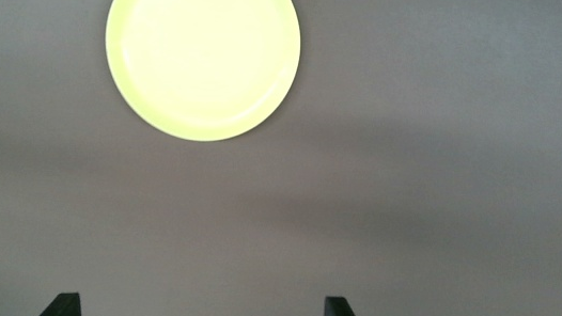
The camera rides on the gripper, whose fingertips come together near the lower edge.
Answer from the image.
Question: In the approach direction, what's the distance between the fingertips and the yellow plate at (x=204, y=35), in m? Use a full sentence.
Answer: Along where the gripper points, the separation between its tips and the yellow plate at (x=204, y=35) is 0.257 metres.

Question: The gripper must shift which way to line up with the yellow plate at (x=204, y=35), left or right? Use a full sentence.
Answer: Measured against the claw, the yellow plate at (x=204, y=35) lies left.

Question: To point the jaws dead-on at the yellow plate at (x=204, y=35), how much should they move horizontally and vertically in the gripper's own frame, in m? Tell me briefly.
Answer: Shift 0.016 metres to the left and 0.146 metres up.

